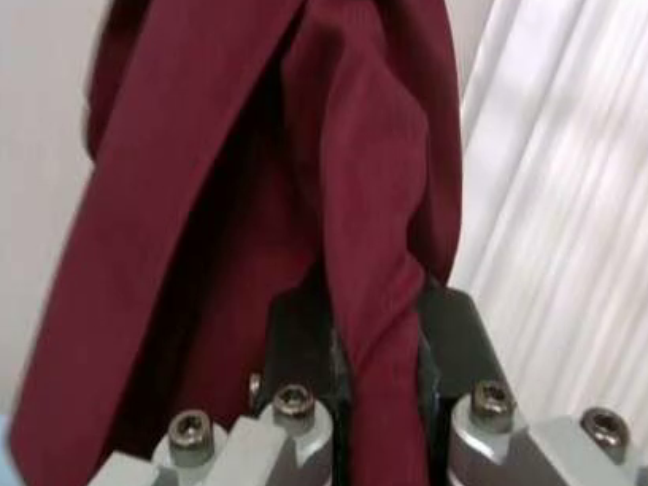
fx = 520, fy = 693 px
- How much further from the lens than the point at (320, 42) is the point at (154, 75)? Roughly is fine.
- Approximately 2 cm.
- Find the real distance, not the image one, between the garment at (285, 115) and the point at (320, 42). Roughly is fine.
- roughly 2 cm
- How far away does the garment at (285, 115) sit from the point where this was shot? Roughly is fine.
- About 13 cm.
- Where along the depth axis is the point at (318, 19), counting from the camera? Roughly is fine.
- 12 cm from the camera.
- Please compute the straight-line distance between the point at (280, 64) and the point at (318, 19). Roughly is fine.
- I'd say 2 cm.
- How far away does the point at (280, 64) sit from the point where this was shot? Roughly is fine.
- The camera is 14 cm from the point at (280, 64).
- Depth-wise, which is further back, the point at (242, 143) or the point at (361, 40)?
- The point at (242, 143) is the more distant one.
